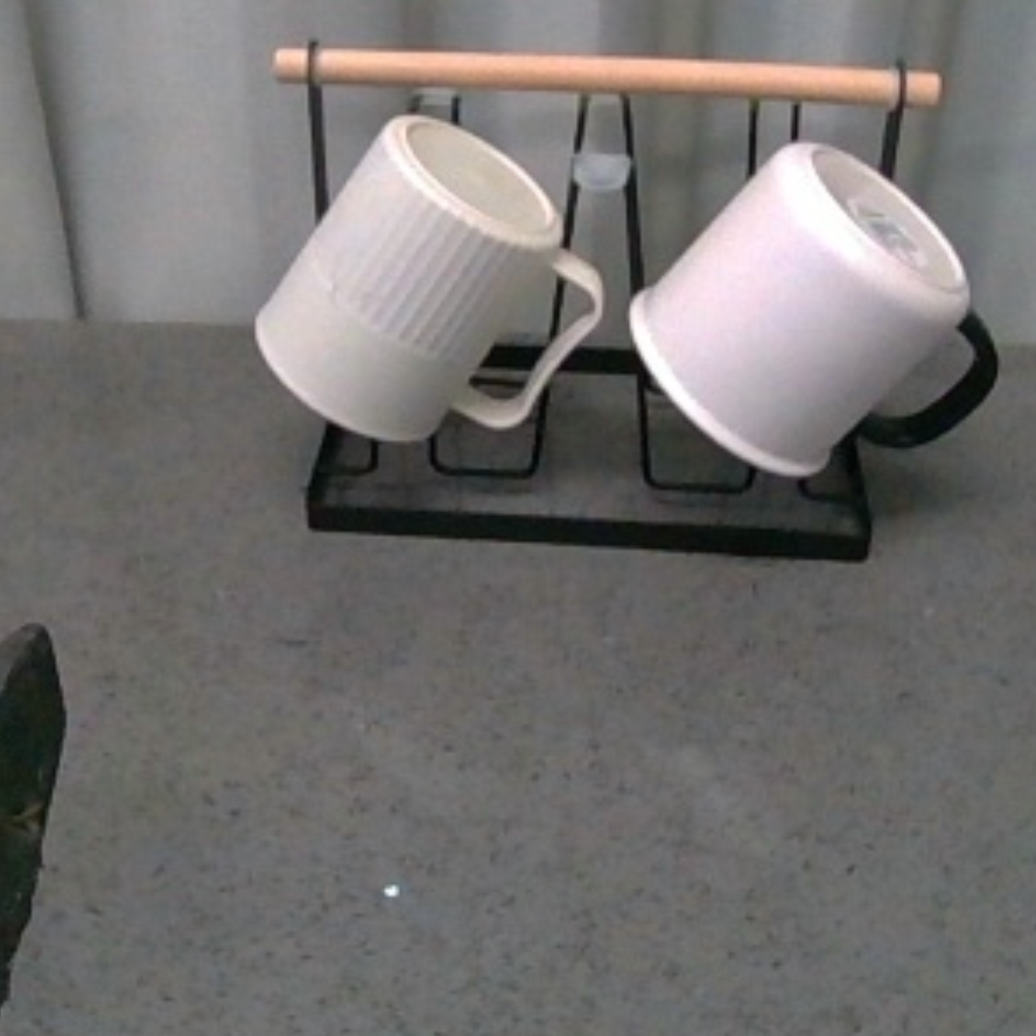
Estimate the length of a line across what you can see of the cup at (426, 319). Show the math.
Actual size ~ 11.3 cm
Endpoints: (354, 428), (525, 171)
Size in the image = sqrt((525 - 354)**2 + (428 - 171)**2) = 309 px
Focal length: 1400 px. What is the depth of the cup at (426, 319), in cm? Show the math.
Distance from the camera = focal length * actual size / size in the image = 1400 * 11.3 / 309 = 51.2 cm
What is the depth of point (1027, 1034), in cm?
37.3
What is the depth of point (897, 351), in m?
0.470
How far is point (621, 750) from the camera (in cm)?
46.2
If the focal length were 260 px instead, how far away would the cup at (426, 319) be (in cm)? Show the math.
Distance from the camera = focal length * actual size / size in the image = 260 * 11.3 / 309 = 9.5 cm
